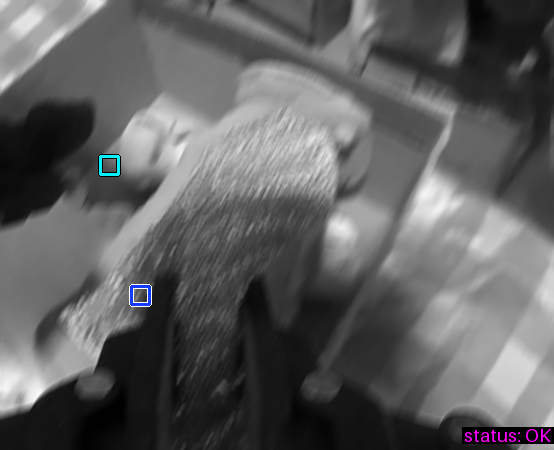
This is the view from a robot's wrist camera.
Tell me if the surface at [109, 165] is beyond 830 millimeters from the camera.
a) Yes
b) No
b)
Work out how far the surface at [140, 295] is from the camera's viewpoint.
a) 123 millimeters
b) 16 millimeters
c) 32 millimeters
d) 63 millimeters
a)
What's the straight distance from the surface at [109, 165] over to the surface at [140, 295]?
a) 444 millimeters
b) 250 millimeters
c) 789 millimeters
b)
